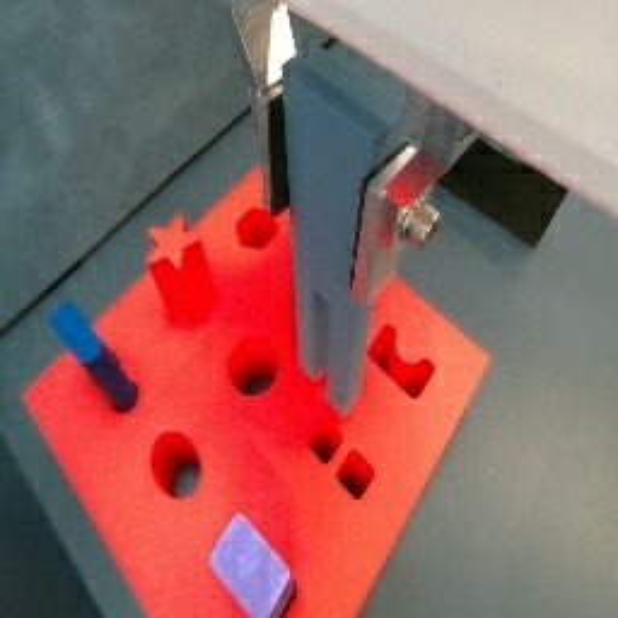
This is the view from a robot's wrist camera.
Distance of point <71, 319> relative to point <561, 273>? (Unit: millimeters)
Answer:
Straight line: 403 mm.
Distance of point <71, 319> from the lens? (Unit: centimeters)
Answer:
It's about 22.1 cm away.
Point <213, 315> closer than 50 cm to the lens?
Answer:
yes
